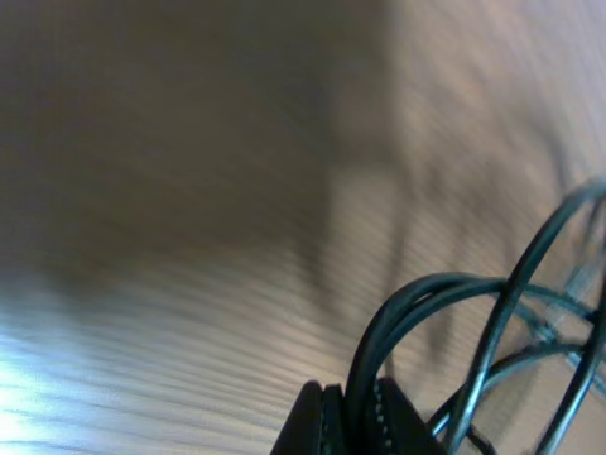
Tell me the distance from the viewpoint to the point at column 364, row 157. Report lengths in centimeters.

Around 13.3 cm

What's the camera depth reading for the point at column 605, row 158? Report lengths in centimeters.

Around 24.8 cm

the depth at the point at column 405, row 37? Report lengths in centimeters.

Around 12.9 cm

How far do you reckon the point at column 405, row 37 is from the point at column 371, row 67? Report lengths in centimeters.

Around 1.7 cm

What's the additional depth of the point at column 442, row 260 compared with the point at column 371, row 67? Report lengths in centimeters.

Around 5.0 cm

